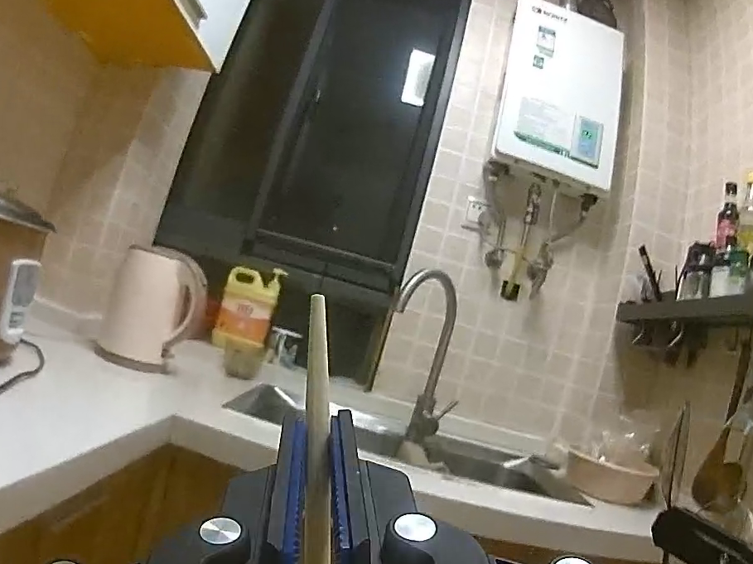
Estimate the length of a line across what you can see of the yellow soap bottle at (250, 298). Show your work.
Physical size ≈ 19.2 cm
Opposite edges: (239, 341), (257, 272)
Apparent size = √((257 − 239)² + (341 − 272)²) = 71 px
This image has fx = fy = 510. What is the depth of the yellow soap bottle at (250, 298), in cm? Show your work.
Depth = focal length × physical size ÷ apparent size = 510 × 19.2 ÷ 71 = 137.9 cm
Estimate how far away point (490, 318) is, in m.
1.292
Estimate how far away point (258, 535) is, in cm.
8.0
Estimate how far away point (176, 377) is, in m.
1.009
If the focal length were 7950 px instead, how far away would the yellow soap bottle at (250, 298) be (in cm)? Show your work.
Depth = focal length × physical size ÷ apparent size = 7950 × 19.2 ÷ 71 = 2149.9 cm
